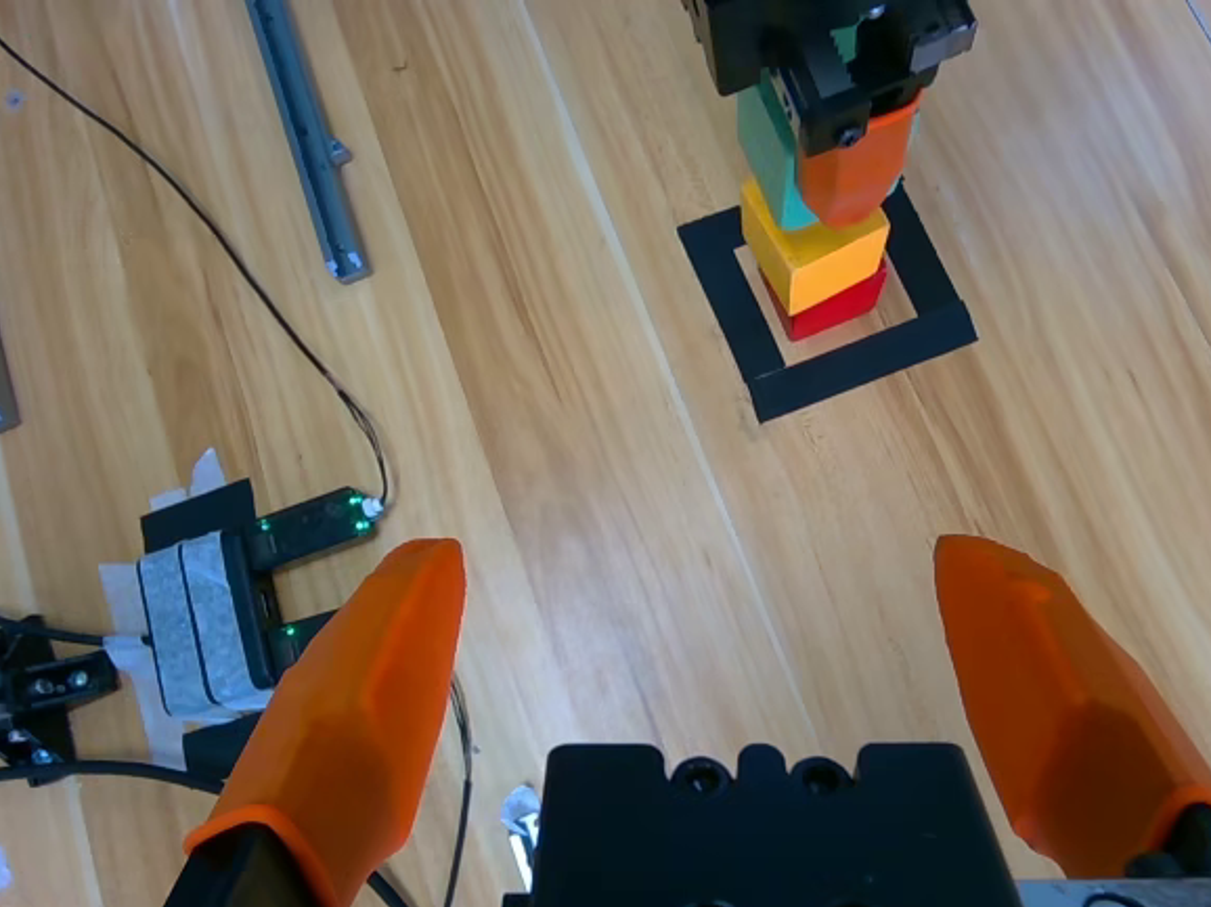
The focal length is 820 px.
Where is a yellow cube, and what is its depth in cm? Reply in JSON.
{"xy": [809, 262], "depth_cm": 28.9}
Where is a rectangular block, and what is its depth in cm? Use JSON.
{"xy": [851, 302], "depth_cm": 34.2}
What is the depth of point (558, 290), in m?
0.381
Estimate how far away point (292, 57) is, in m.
0.400
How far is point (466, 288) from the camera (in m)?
0.385
